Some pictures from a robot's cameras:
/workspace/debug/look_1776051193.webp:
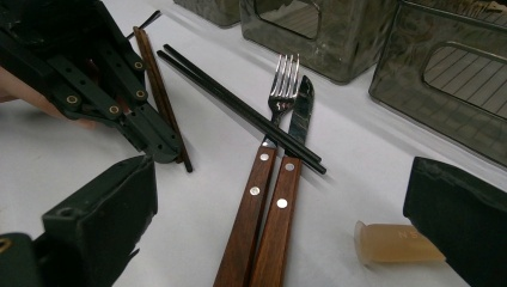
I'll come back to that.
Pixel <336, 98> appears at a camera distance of 222 mm.
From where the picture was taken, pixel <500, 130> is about 154 mm away.
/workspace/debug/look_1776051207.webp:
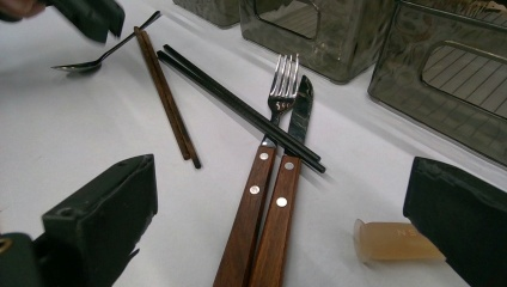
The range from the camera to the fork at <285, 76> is 245 mm.
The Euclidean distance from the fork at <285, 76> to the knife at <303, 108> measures 49 mm.
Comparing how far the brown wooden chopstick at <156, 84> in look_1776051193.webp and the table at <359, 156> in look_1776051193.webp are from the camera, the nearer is the table.
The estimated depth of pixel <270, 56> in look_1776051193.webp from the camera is 275 mm.
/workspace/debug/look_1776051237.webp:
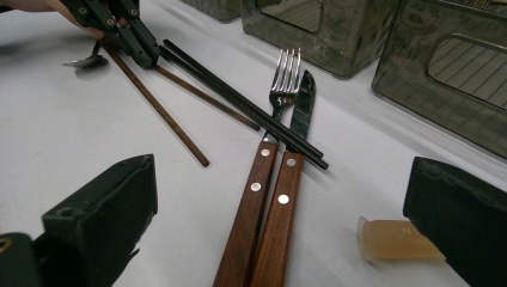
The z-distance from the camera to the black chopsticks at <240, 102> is 213 mm.
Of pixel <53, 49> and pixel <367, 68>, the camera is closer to pixel <367, 68>.
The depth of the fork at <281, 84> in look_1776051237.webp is 226 mm.
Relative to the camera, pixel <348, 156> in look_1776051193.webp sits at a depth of 180 mm.
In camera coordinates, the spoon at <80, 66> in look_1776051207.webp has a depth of 277 mm.
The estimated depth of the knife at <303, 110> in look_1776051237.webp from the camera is 202 mm.
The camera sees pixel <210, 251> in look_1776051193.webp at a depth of 143 mm.
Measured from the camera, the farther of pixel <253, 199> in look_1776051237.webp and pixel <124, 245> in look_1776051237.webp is pixel <253, 199> in look_1776051237.webp.
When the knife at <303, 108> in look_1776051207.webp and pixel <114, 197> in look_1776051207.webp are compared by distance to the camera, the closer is pixel <114, 197> in look_1776051207.webp.
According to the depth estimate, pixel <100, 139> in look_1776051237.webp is 206 mm from the camera.
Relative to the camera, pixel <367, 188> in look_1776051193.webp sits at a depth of 162 mm.
